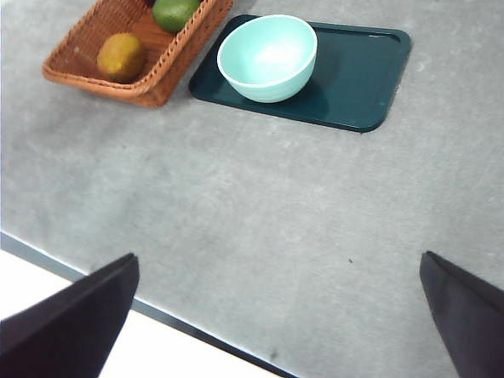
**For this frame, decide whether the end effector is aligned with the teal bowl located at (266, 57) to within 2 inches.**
Yes.

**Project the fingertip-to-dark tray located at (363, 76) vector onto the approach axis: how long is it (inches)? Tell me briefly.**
The dark tray located at (363, 76): 15.0 inches.

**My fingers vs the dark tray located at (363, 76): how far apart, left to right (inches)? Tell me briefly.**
Should be 4.1 inches to the right.

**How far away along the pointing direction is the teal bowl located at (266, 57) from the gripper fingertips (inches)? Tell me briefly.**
That'd be 16.6 inches.

